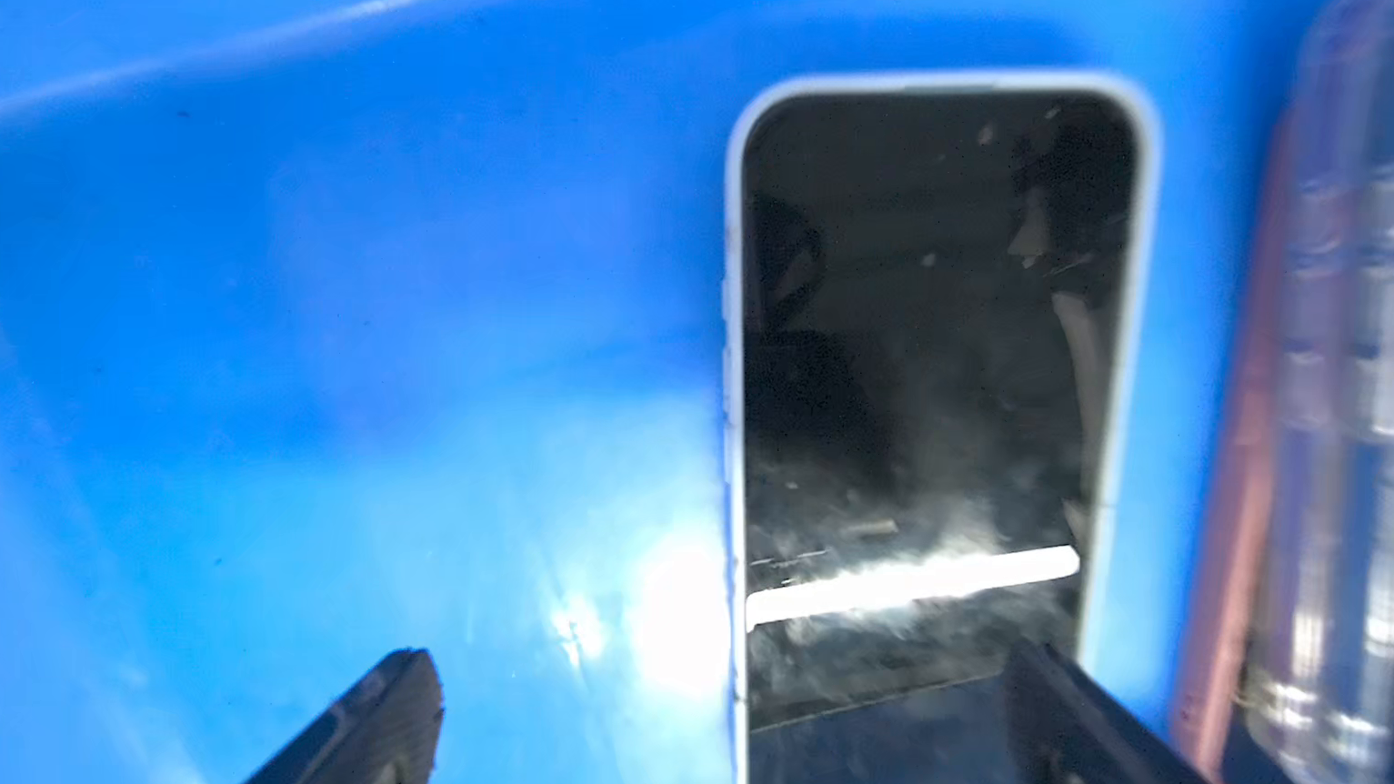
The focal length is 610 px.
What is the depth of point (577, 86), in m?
0.108
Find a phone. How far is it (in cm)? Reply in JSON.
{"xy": [936, 205], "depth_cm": 11.1}
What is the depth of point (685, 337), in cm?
11.8
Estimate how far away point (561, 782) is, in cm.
14.2
